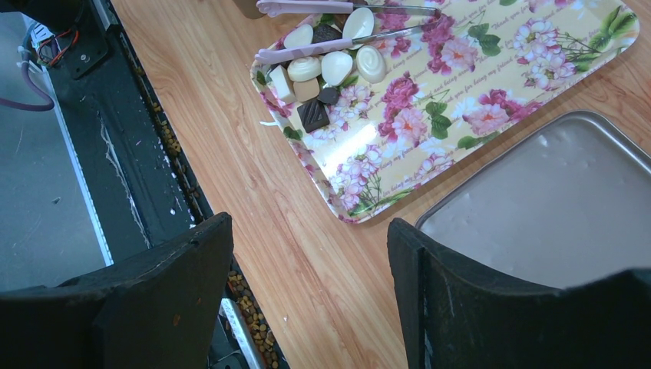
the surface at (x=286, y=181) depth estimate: 343 millimeters.
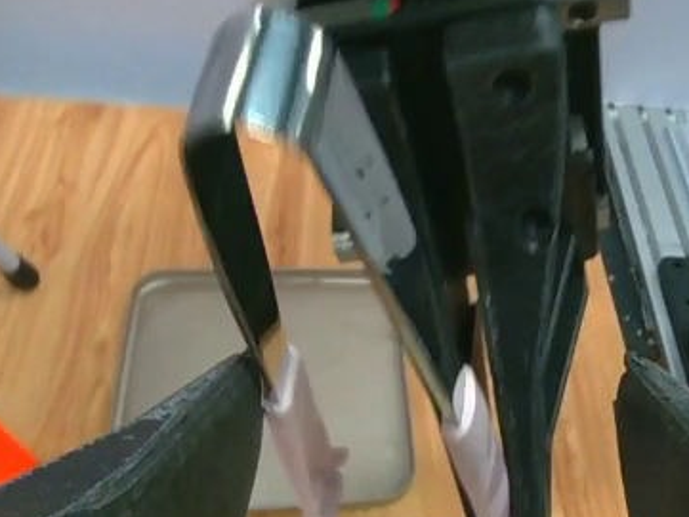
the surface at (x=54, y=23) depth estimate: 760 millimeters.
